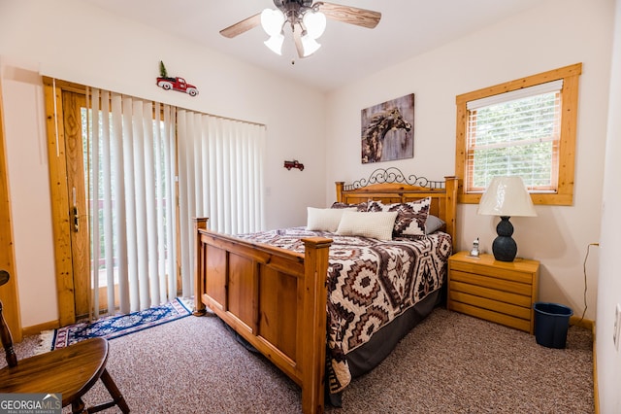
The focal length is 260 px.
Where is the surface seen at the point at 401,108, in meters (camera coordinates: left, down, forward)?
(-1.20, -1.30, 3.38)

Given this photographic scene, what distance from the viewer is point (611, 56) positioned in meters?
2.00

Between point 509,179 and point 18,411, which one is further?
point 509,179

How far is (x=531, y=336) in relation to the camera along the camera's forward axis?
2.06 metres

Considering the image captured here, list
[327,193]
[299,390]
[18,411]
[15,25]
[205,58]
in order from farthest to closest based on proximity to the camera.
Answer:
1. [327,193]
2. [205,58]
3. [15,25]
4. [299,390]
5. [18,411]

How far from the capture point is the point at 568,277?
2.27 m

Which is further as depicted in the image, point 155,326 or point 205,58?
point 205,58

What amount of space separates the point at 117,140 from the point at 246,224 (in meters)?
1.65

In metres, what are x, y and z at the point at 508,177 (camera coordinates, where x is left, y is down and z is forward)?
(-1.78, -0.27, 2.29)

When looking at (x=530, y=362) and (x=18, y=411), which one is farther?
(x=530, y=362)

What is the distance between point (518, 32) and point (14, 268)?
489 centimetres

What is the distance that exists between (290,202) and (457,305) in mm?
2523

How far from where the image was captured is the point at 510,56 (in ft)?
8.29

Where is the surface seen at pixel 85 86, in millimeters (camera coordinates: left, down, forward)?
(2008, -1071, 2281)

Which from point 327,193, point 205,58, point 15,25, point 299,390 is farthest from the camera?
point 327,193

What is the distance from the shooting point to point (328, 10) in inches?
70.1

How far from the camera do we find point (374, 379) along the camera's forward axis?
1.61 m

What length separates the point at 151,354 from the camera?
1.88m

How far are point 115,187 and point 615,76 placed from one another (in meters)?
3.87

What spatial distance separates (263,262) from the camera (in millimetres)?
1655

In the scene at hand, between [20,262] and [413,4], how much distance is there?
4.02 meters

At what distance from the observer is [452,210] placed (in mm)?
2854

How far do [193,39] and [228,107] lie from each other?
78 cm
